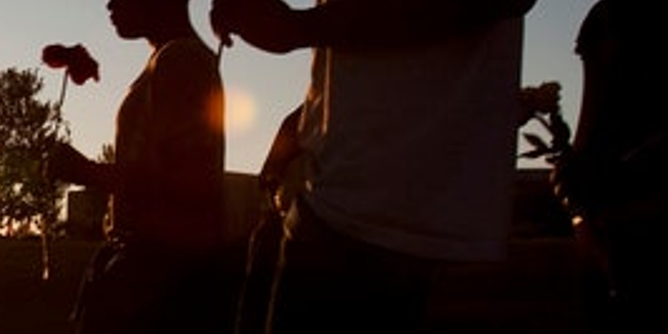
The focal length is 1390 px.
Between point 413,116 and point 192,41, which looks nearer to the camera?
point 413,116

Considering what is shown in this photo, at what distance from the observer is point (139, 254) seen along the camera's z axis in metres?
3.95

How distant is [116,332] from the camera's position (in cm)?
393

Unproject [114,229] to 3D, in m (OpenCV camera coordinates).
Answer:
(-0.64, 0.18, 4.04)

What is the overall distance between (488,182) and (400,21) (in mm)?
288

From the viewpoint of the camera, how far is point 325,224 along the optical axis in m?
2.12

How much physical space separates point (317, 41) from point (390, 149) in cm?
21

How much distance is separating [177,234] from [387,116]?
6.16 ft

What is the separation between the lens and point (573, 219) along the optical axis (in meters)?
3.12

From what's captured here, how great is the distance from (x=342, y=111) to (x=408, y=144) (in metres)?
0.13

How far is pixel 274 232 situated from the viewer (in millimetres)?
2431

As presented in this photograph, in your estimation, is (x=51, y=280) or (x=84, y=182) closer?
(x=84, y=182)

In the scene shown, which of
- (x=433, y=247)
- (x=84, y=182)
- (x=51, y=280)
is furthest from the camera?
(x=51, y=280)

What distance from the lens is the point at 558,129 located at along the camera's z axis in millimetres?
3340

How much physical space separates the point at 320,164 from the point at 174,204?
5.77ft

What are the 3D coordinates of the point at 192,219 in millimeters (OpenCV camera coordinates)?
(-400, 148, 3916)

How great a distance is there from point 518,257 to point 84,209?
72.7 feet

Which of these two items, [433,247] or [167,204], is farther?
[167,204]

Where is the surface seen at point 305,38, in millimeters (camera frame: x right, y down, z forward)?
(-45, -199, 2152)

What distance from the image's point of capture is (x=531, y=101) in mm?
3335

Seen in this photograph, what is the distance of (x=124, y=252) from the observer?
399 centimetres

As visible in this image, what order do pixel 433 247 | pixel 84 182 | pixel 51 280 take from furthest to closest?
pixel 51 280 → pixel 84 182 → pixel 433 247

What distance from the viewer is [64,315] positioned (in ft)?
56.4
